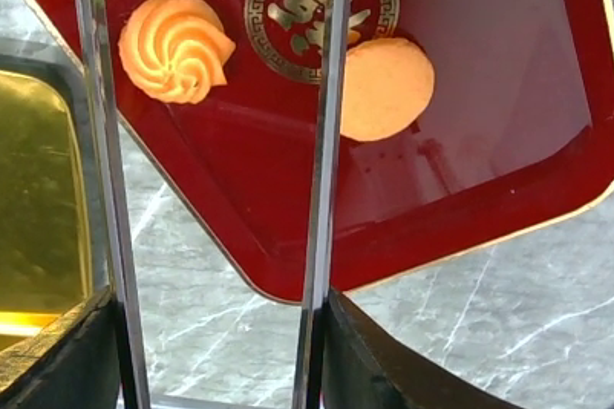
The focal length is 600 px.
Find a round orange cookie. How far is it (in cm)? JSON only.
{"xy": [388, 85], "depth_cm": 22.4}
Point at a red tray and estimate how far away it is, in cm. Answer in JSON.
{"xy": [524, 137], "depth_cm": 24.6}
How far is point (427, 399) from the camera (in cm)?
8.0
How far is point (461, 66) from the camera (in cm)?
22.8
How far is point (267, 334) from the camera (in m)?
0.336
